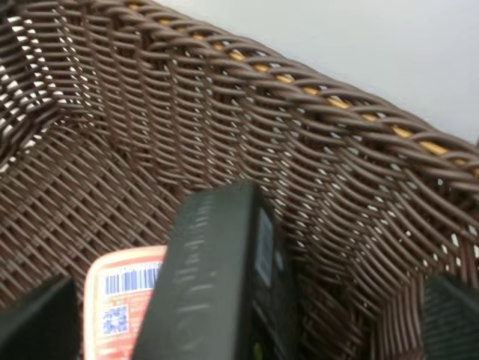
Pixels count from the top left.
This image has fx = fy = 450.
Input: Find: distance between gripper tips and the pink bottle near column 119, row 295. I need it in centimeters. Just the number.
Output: 9
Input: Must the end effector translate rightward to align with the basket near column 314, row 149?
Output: Yes
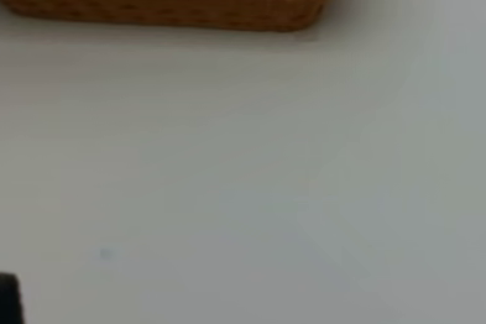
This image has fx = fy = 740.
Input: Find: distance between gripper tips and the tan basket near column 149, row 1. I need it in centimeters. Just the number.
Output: 43
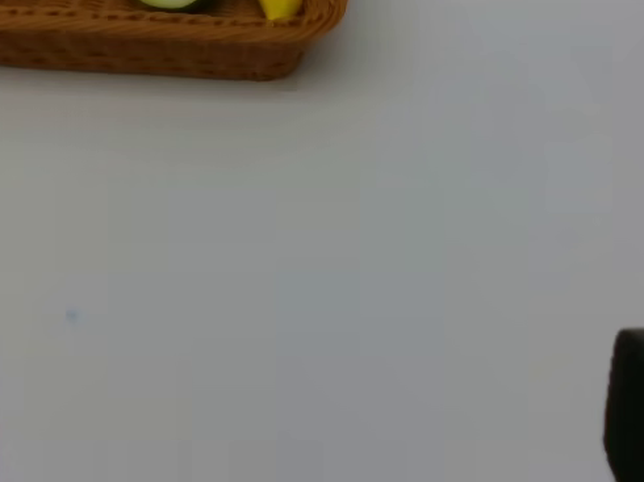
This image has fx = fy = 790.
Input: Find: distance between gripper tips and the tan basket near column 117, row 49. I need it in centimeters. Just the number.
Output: 43
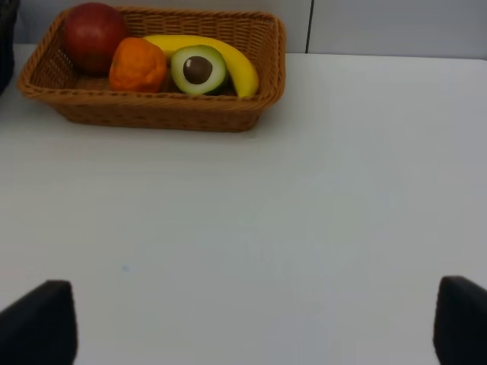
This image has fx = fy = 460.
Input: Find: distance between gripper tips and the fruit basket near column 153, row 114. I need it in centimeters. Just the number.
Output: 43
